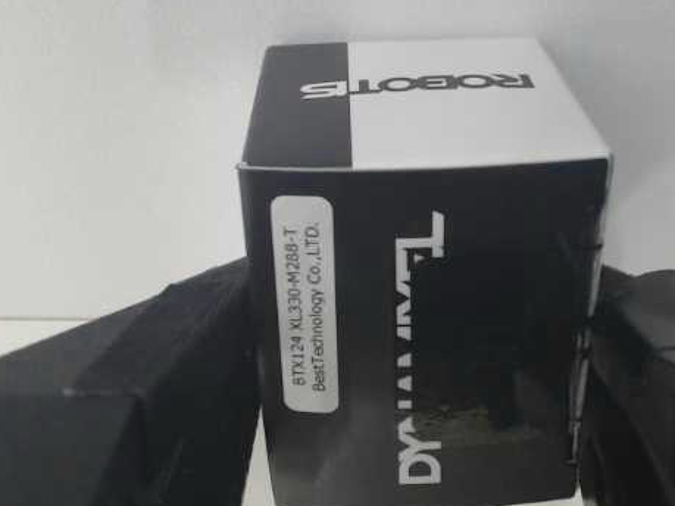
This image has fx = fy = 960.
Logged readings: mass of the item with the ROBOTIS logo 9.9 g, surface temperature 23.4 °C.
Prompt: Work out how far the box at (419,318) is from the spot at (672,159).
Response: Roughly 7.6 centimetres.

Prompt: Answer this for the image: the spot at (522,308) closer to the camera than the spot at (53,183)?
Response: Yep.

Prompt: What distance separates the box at (419,318) from the camera?
Response: Roughly 12.7 centimetres.

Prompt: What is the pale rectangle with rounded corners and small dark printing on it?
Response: It is a product label sticker that reads "BTX124 XL330-M288-T BestTechnology Co.,LTD."

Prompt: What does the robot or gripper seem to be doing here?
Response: It seems to be gripping or picking up a small product box.

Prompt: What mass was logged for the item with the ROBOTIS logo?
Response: The logged mass was 9.9 g.

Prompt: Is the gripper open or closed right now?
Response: Partly open, around an object

